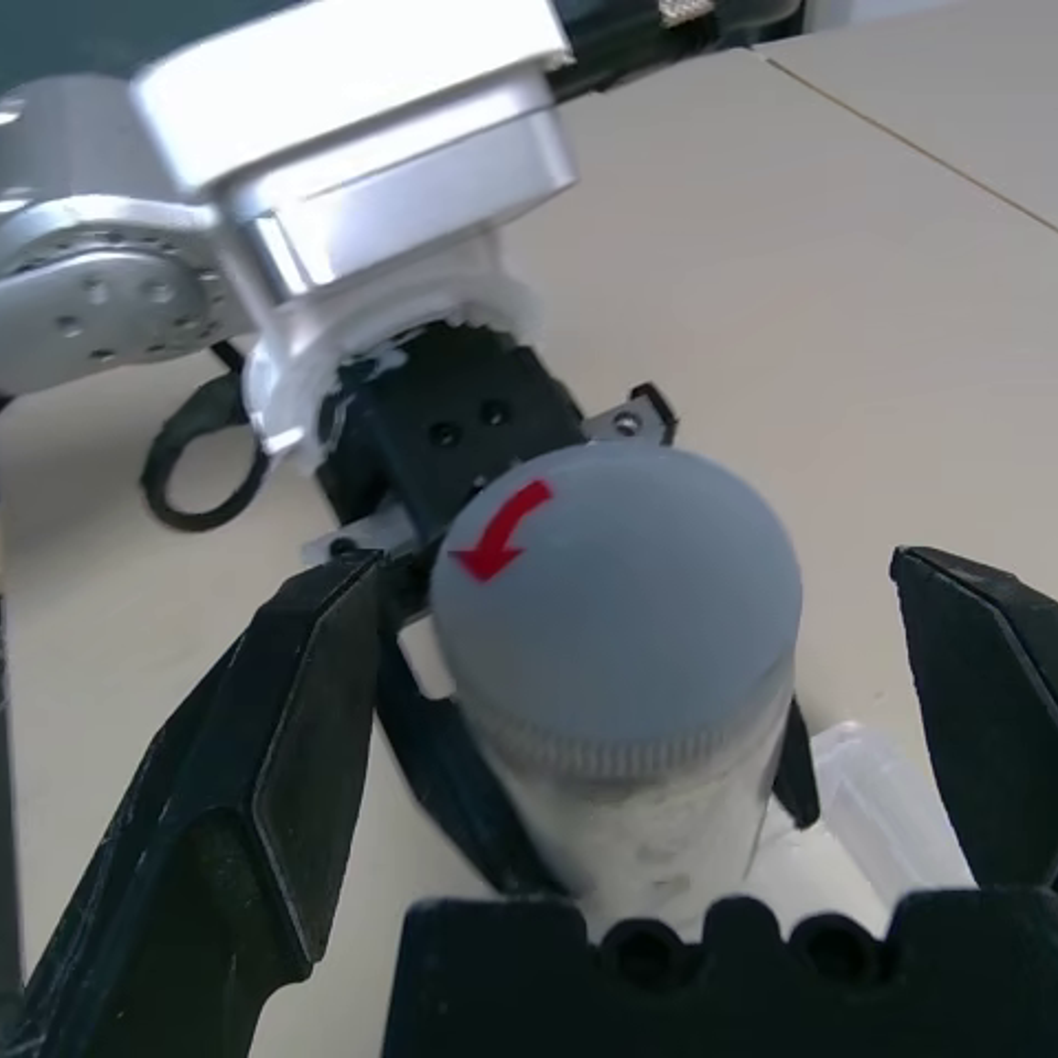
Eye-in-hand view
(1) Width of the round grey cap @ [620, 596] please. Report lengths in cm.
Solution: 5.0 cm
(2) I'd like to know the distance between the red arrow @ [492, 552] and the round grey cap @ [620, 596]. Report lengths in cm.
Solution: 2.1 cm
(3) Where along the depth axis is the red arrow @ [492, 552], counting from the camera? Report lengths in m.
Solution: 0.125 m
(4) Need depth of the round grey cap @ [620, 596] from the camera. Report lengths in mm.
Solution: 117 mm
